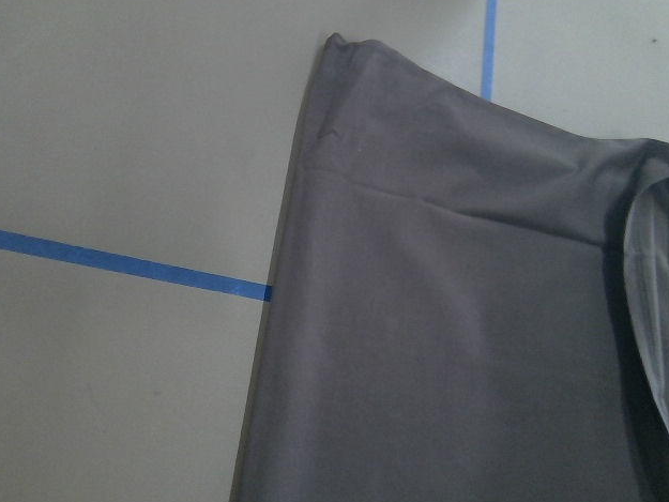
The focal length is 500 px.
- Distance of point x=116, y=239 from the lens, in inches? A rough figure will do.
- ~11 inches
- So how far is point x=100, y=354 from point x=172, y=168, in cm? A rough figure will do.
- ~12 centimeters
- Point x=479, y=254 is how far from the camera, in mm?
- ~362 millimeters
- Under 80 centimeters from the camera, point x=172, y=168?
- yep
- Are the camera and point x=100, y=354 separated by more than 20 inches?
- nope
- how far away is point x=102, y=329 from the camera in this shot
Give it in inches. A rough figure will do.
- ~11 inches
